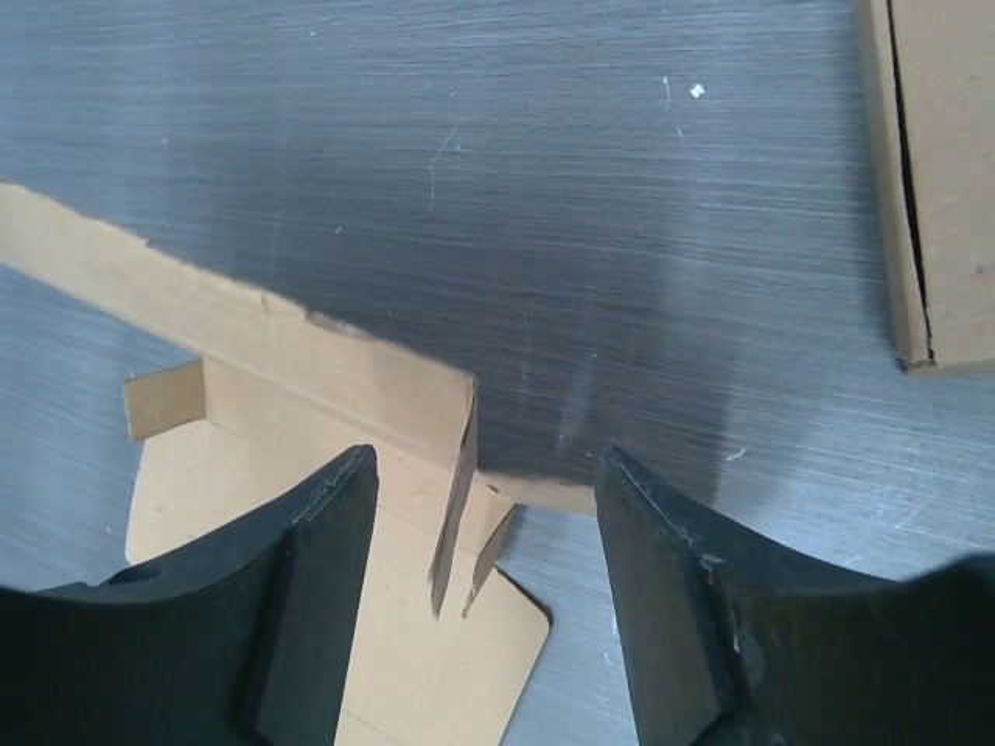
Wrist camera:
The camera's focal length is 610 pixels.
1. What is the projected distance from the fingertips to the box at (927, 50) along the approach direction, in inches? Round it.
Around 7 inches to go.
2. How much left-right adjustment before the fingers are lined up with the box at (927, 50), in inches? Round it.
Just about 7 inches right.
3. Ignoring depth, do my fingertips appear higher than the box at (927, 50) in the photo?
No.
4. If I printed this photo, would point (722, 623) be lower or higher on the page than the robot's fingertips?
Point (722, 623) is lower in the photo.
